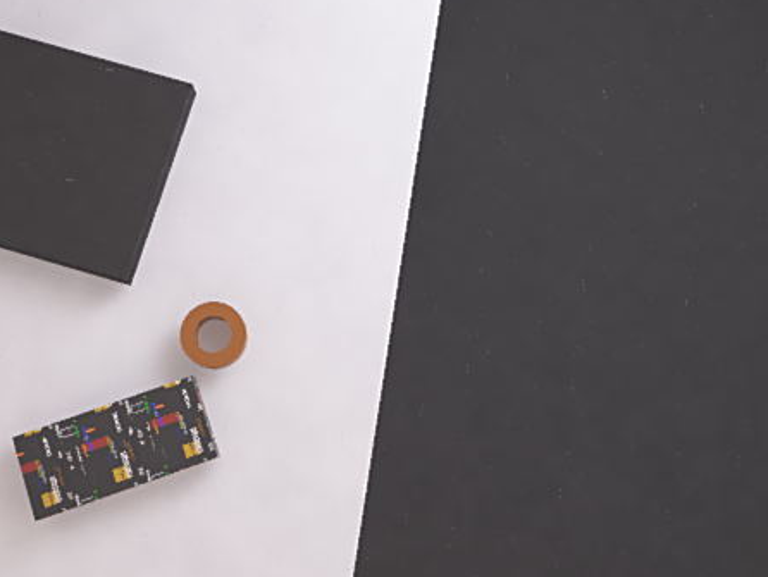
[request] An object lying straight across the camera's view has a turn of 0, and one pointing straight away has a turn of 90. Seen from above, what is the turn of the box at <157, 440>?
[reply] 20 deg
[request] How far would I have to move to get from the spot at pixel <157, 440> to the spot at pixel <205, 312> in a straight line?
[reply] 11.5 centimetres
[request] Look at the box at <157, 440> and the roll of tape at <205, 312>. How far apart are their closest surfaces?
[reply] 1.1 centimetres
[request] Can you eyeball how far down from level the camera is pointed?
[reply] 78 deg
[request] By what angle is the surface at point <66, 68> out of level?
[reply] 0 deg
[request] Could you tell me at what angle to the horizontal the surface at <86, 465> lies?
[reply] 0 deg
